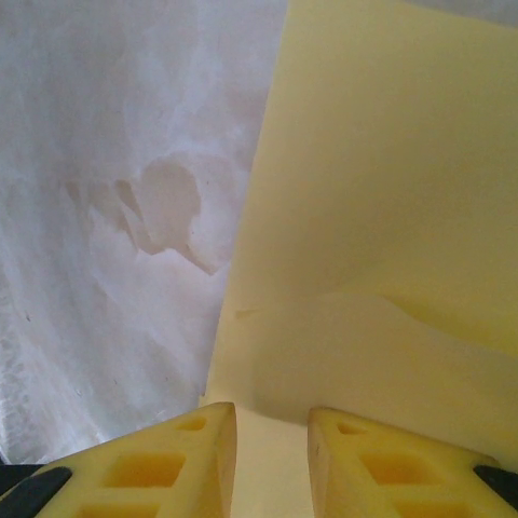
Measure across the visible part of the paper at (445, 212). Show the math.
Real size: about 6.4 cm
Endpoints: (415, 430), (473, 21)
Size in the image = sqrt((473 - 415)^2 + (430 - 21)^2) = 413 px
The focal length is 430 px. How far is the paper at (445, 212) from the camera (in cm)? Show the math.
Distance from the camera = focal length * real size / size in the image = 430 * 6.4 / 413 = 6.7 cm
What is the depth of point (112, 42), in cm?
10.9
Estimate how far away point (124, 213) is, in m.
0.127
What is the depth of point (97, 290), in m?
0.155
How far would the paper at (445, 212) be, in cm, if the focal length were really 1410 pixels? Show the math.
Distance from the camera = focal length * real size / size in the image = 1410 * 6.4 / 413 = 21.8 cm
